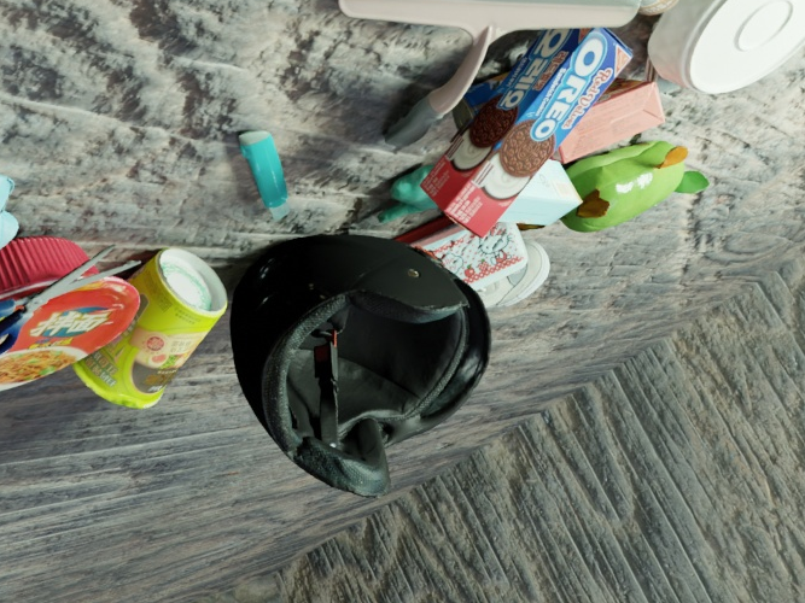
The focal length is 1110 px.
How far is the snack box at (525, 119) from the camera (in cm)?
95.0
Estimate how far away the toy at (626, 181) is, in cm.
132.9
